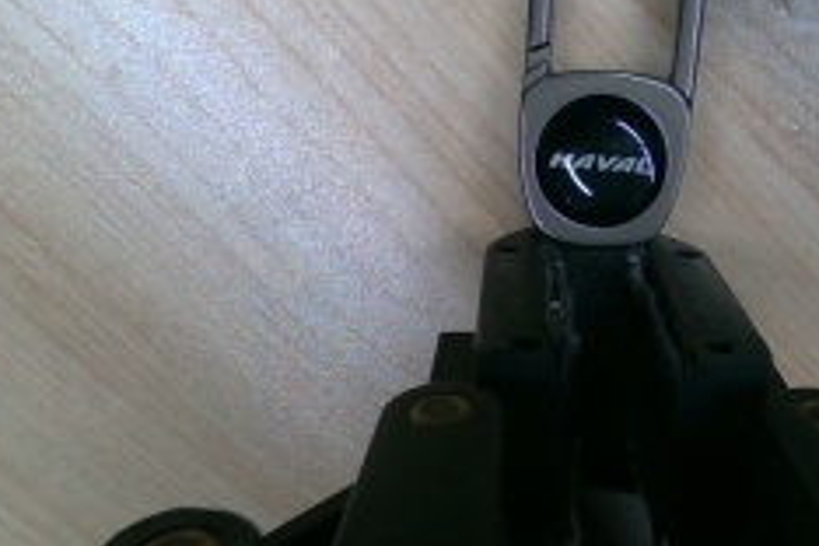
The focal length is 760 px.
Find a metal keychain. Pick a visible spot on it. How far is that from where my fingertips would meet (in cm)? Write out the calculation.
Where the fingertips would meet: at (587, 313), depth ≈ 11.2 cm
Metal keychain: at (603, 120), depth ≈ 7.8 cm
Forward = object depth − fingertip depth = 7.8 − 11.2 = -3.4 cm
Right of the fingertips ≈ -0.1 cm
Down from the fingertips ≈ -2.2 cm
Total distance = √(forward² + right² + down²) = √((-3.4)² + (-0.1)² + (-2.2)²) = 4.1 cm
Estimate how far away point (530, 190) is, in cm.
8.1
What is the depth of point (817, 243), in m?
0.106
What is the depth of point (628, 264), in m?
0.085
